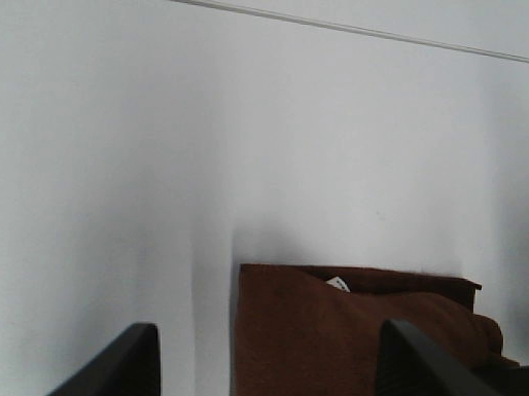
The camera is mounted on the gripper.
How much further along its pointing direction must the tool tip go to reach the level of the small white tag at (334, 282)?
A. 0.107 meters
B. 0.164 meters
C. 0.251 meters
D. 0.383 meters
B
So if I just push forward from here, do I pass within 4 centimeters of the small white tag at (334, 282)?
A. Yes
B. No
B
